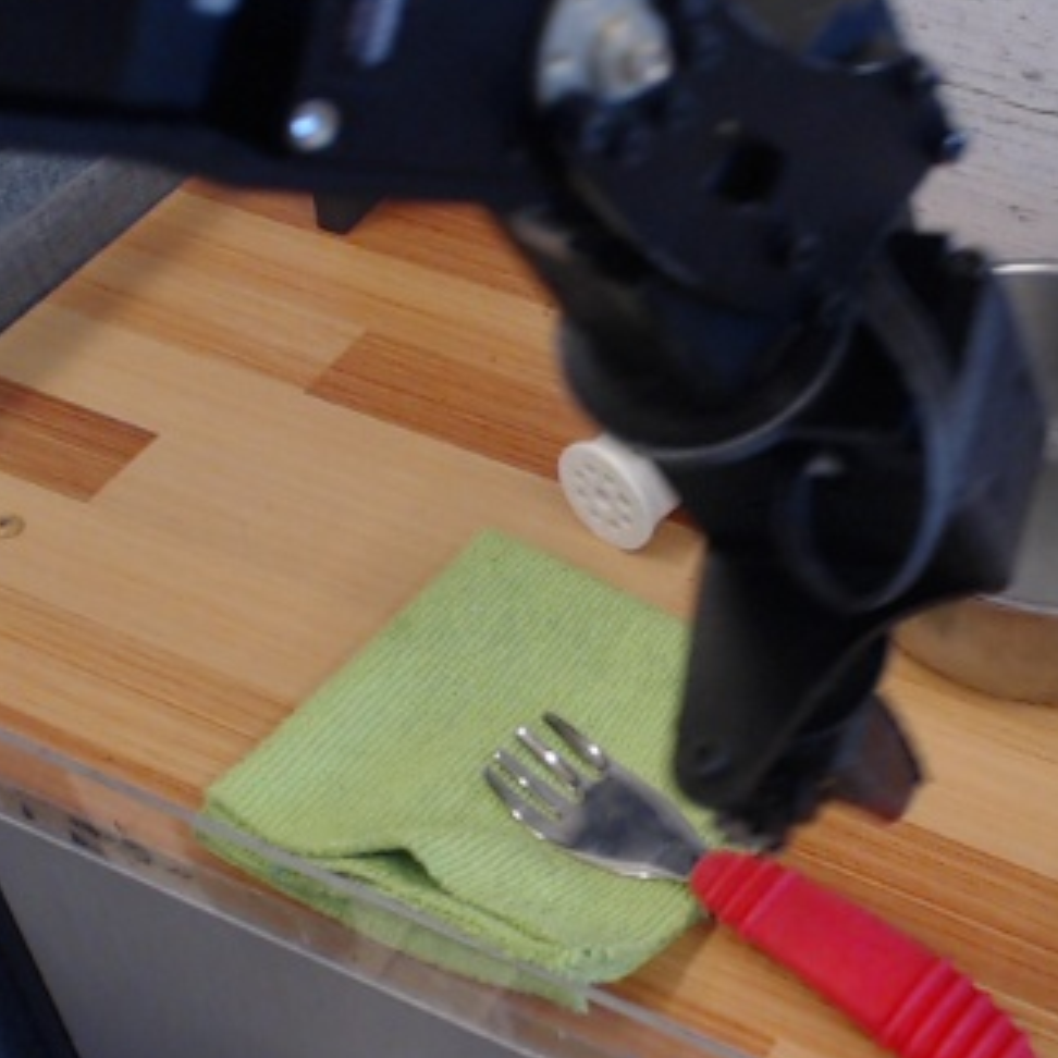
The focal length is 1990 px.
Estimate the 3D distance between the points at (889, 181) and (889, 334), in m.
0.02
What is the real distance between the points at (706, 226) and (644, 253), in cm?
1.1
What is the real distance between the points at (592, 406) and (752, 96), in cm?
5.9
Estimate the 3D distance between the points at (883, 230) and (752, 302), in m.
0.02
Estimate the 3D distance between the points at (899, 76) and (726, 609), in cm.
9.0
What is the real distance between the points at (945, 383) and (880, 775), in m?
0.08
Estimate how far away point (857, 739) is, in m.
0.29
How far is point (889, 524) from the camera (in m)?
0.27
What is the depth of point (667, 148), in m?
0.20
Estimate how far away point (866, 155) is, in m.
0.22
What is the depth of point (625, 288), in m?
0.22
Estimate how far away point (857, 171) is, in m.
0.22
